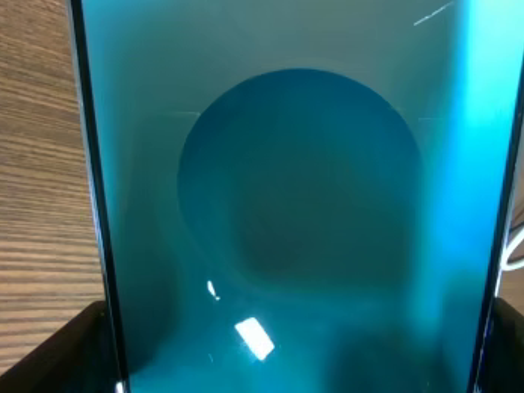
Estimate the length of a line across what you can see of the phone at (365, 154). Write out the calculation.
True span ≈ 7.0 cm
Endpoints: (88, 153), (517, 155)
Span in the image = sqrt((517 - 88)^2 + (155 - 153)^2) = 429 px
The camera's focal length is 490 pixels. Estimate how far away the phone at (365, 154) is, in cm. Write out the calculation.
Depth = focal length * true span / span in the image = 490 * 7.0 / 429 = 8.0 cm
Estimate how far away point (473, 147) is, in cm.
7.8
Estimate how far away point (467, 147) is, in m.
0.078
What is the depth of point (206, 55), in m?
0.075
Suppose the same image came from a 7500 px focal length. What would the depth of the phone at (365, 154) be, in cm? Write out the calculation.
Depth = focal length * true span / span in the image = 7500 * 7.0 / 429 = 122.4 cm
